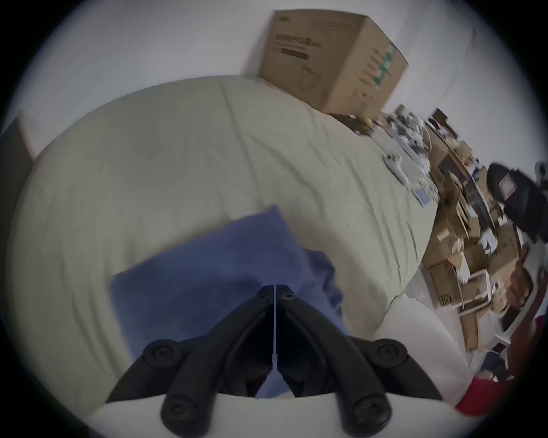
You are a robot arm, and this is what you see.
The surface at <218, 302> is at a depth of 15 centimetres.
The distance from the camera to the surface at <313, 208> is 26 centimetres.
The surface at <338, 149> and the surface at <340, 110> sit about 38 centimetres from each other.
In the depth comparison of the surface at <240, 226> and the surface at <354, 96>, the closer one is the surface at <240, 226>.
